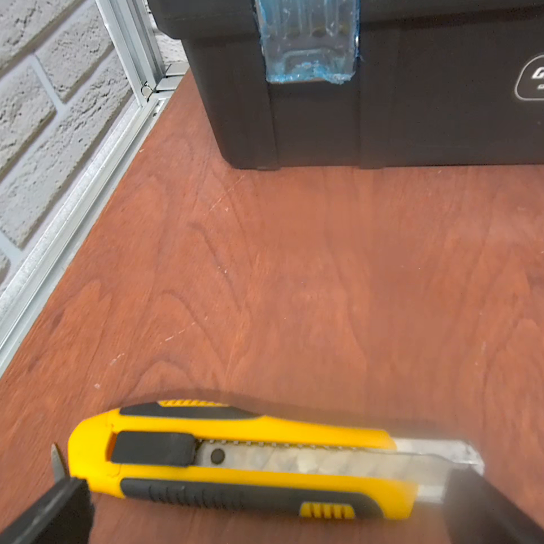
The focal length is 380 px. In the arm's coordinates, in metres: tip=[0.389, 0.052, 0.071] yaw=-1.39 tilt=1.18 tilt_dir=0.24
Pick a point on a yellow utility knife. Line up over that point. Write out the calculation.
Yellow utility knife: at (255, 458)
Where the gripper would land: (295, 515)
Offset right in the image: about -0.014 m
Offset up in the image: about 0.018 m
Image right, in the arm's axes = (cos(yaw), sin(yaw)) = (cos(-1.39), sin(-1.39)) = (0.180, -0.984)
Image up, in the arm's axes = (-sin(yaw), cos(yaw)) = (0.984, 0.180)
Move = offset right * image right + offset up * image up = -0.014 * (0.180, -0.984) + 0.018 * (0.984, 0.180) = (0.015, 0.017) m
New position = tip + move = (0.389, 0.052) + (0.015, 0.017) = (0.404, 0.069) m
Distance to move = sqrt(0.015^2 + 0.017^2) = 0.023 m
Lined up before moving (within 0.02 m)? 0.023 >= 0.02, so no
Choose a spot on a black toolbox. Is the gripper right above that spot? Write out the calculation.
Black toolbox: at (501, 68)
Where the gripper would land: (295, 515)
Offset right in the image: about 0.113 m
Offset up in the image: about 0.163 m
Image right, in the arm's axes = (cos(yaw), sin(yaw)) = (cos(-1.39), sin(-1.39)) = (0.180, -0.984)
Image up, in the arm's axes = (-sin(yaw), cos(yaw)) = (0.984, 0.180)
Move = offset right * image right + offset up * image up = 0.113 * (0.180, -0.984) + 0.163 * (0.984, 0.180) = (0.181, -0.082) m
New position = tip + move = (0.389, 0.052) + (0.181, -0.082) = (0.570, -0.030) m
Distance to move = sqrt(0.181^2 + (-0.082)^2) = 0.199 m
Lined up (within 0.02 m)? 0.199 >= 0.02, so no
